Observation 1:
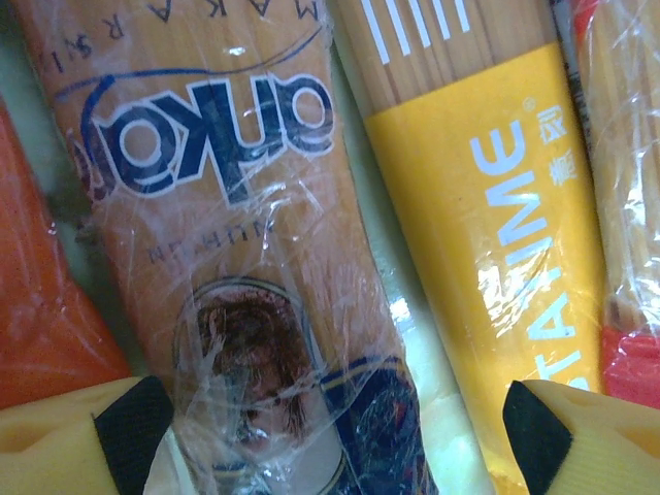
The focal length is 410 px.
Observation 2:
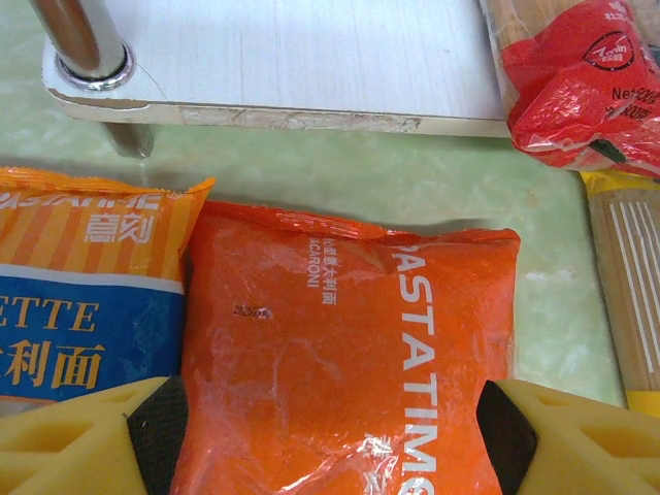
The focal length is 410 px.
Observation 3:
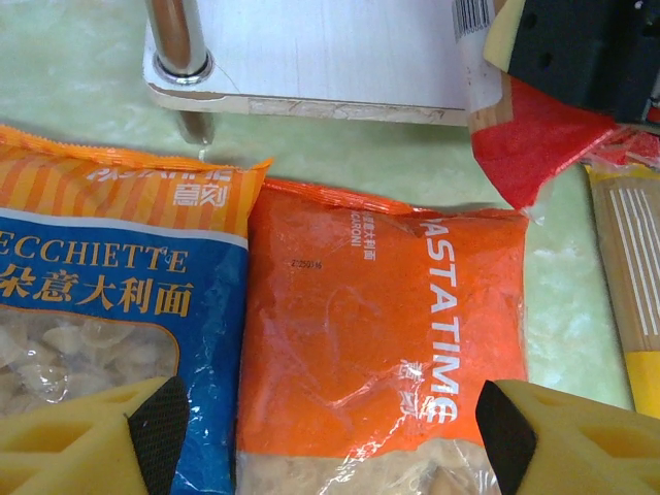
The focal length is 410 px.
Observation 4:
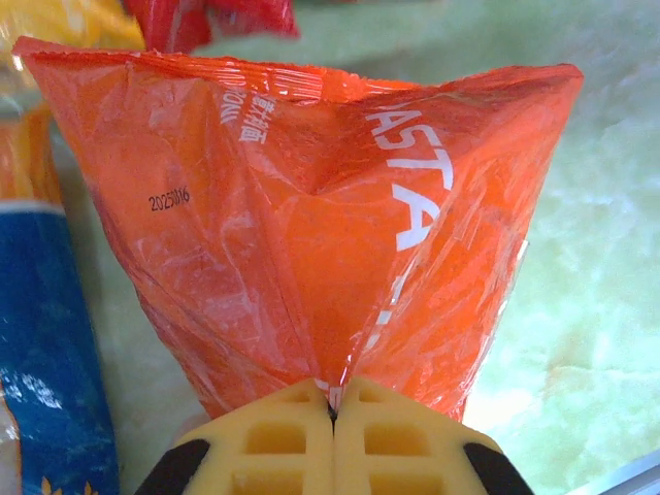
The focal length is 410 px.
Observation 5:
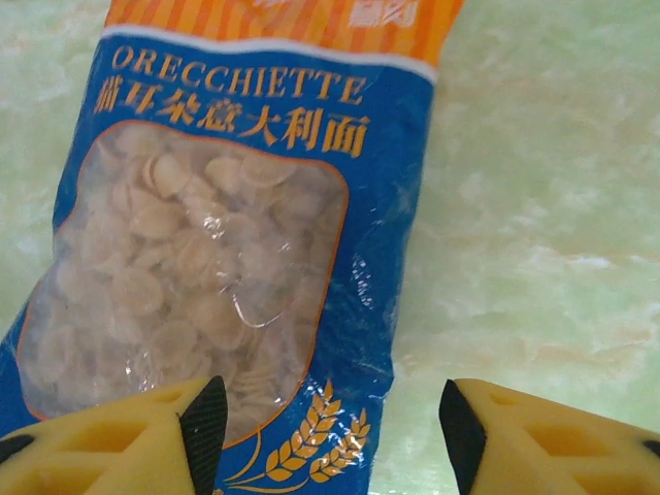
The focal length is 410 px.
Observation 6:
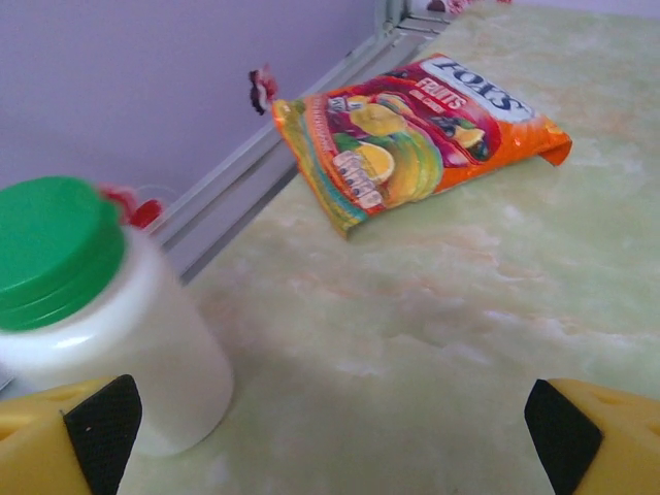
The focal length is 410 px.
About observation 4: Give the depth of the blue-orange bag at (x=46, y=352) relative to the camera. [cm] 18.9cm.
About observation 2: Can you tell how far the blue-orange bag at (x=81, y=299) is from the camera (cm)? 15.8cm.
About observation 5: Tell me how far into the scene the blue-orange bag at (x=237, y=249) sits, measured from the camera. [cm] 15.9cm.
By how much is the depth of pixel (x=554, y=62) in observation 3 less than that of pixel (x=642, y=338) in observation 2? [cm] 10.4cm.
